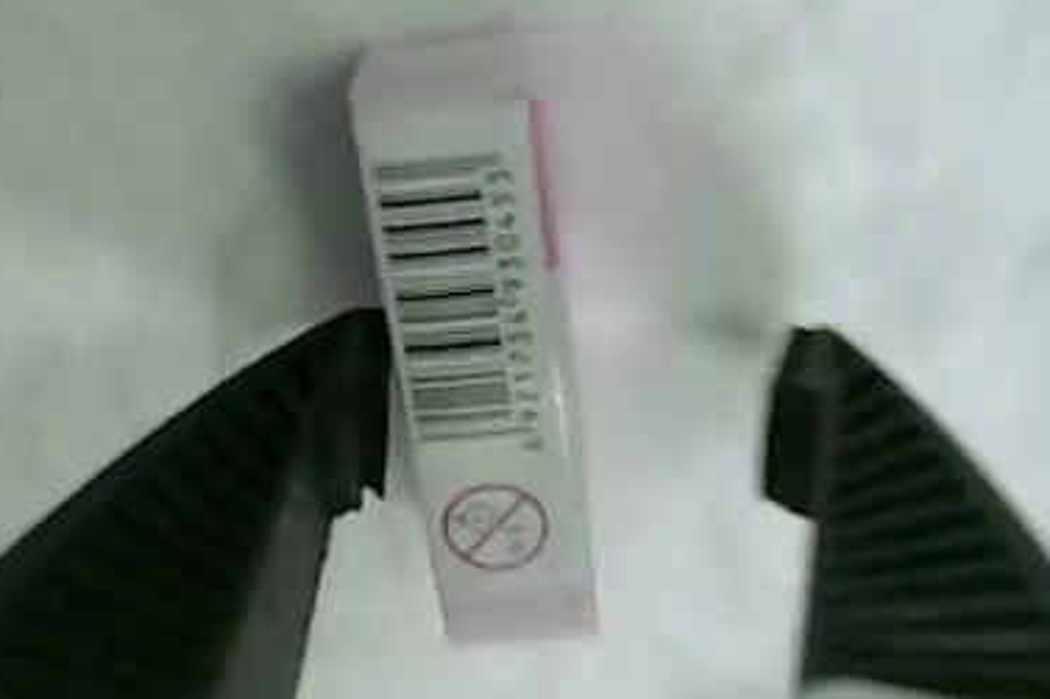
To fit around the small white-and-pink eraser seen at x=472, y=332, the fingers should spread 1.7 centimetres.
